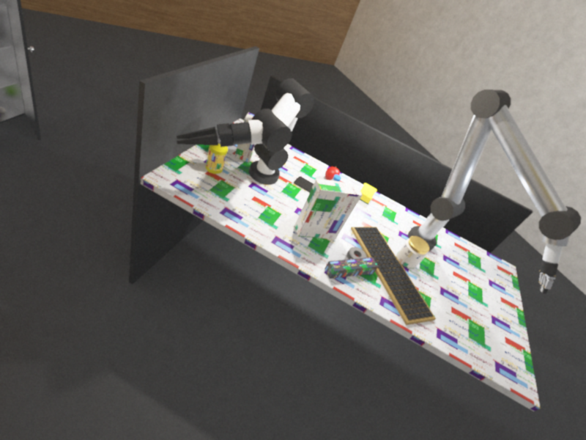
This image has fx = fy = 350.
Prompt: Where along the depth axis is point 423,253, counting from the camera? Use metres.
Response: 1.30 meters

Prompt: What's the straight distance from point 456,196 over to the bottle @ 216,158? Use metres.
Response: 0.92 meters

Prompt: depth of the box @ 351,268
Use metres.
Response: 1.19 meters

